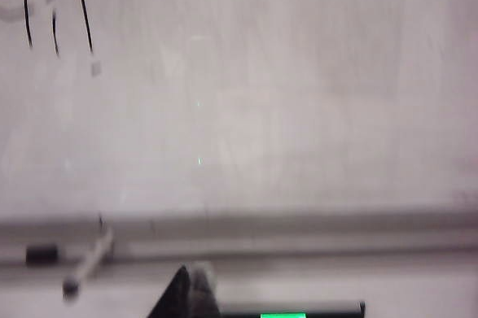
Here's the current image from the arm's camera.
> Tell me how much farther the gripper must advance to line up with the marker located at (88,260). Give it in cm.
about 19.6 cm
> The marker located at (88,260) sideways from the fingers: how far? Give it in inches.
left 5.3 in
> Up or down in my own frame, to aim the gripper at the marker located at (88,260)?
down
